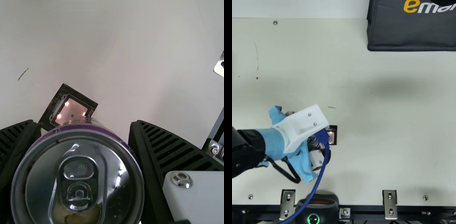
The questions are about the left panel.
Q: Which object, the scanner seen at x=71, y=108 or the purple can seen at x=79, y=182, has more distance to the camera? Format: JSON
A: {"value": "scanner"}
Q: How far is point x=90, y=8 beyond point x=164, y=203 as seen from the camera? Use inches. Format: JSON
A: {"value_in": 7.6}
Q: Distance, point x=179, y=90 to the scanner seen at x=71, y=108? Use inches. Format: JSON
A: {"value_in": 6.3}
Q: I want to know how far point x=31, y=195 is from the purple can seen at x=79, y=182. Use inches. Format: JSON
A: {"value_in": 0.9}
